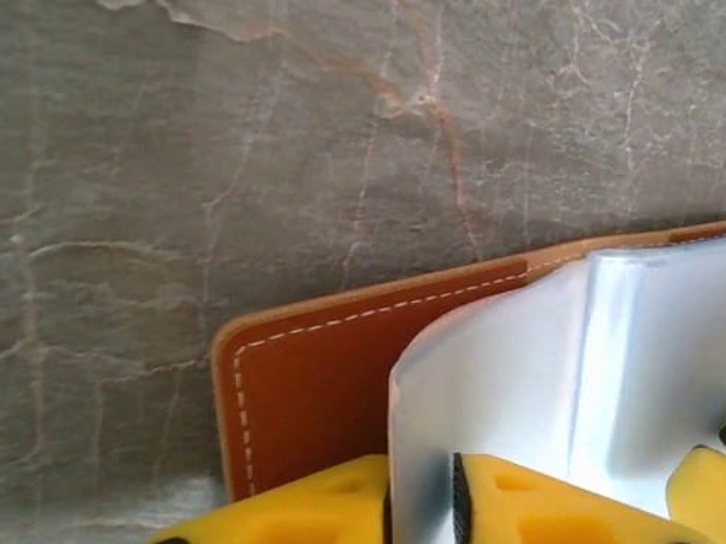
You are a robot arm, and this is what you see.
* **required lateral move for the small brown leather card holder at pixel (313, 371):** left
